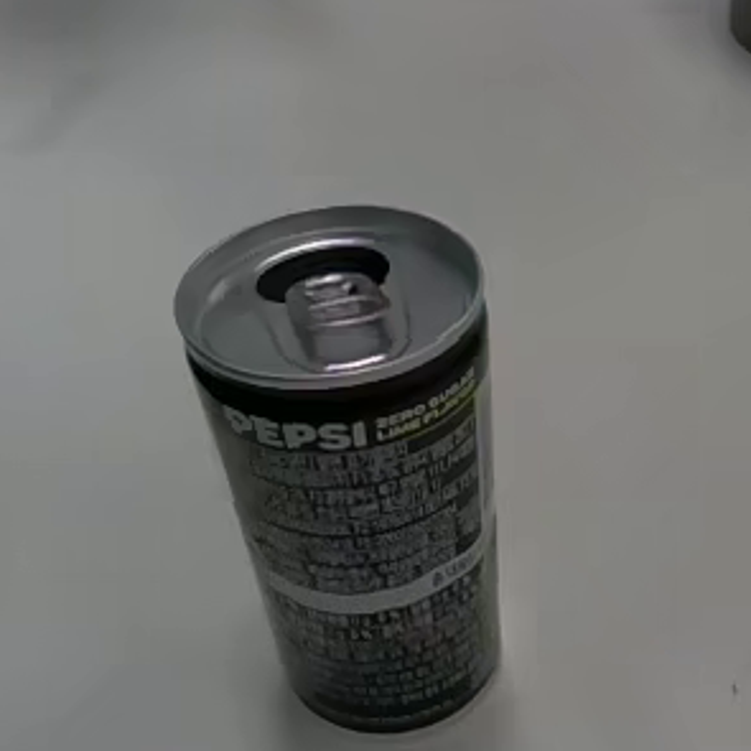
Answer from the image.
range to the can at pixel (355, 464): 16.3 centimetres
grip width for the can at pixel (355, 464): 4.7 centimetres
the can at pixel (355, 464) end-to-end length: 10.9 centimetres
